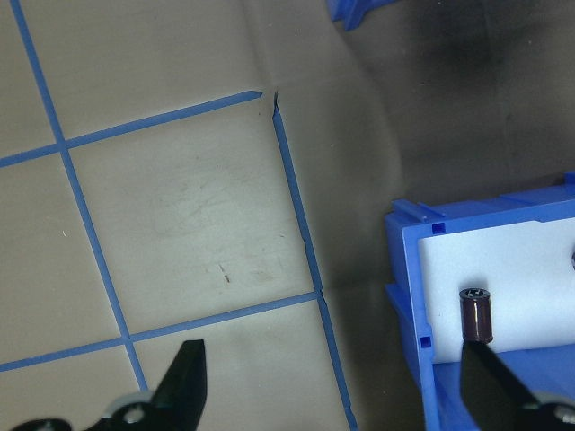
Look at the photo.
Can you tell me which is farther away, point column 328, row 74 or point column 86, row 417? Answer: It would be point column 86, row 417.
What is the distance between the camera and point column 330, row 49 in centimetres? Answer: The depth is 43.9 centimetres.
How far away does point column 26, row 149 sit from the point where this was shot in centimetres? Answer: Point column 26, row 149 sits about 46.5 centimetres away.
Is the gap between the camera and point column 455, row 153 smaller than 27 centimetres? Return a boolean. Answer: false
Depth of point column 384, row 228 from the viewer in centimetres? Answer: Somewhere near 47.2 centimetres.
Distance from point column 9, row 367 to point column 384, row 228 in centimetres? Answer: About 48.9 centimetres apart.
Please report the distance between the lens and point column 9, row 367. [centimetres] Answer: That's 51.3 centimetres.
